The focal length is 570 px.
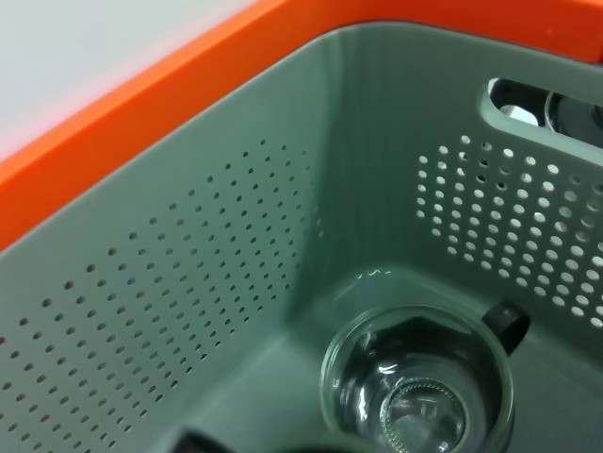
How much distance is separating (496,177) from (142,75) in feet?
0.532

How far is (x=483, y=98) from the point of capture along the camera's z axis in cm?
24.6

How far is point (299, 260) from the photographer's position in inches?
12.57

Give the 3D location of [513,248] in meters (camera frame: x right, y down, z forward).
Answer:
(0.109, 0.009, 0.289)

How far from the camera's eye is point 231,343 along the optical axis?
31.3 cm

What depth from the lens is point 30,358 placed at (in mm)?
219

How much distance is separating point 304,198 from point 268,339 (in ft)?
0.304

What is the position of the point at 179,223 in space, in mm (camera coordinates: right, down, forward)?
(-49, -3, 243)

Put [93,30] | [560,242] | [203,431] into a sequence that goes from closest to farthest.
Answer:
[93,30], [560,242], [203,431]

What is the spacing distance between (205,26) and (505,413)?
0.184 meters

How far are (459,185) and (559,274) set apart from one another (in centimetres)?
6.4

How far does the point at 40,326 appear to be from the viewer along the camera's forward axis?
216 millimetres

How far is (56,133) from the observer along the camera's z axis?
19.1 cm

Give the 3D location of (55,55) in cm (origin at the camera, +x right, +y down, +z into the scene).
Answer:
(-7.5, -5.5, 18.2)

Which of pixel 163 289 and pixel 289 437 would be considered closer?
pixel 163 289

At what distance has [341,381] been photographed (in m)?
0.242

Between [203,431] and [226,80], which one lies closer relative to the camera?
[226,80]

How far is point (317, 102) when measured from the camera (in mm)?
261

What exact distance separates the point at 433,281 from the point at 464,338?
10.7 cm

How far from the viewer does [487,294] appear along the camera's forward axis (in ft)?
1.068

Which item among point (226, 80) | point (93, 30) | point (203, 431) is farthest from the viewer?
point (203, 431)

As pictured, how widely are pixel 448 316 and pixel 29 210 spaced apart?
0.540 ft

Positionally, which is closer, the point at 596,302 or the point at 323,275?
the point at 596,302
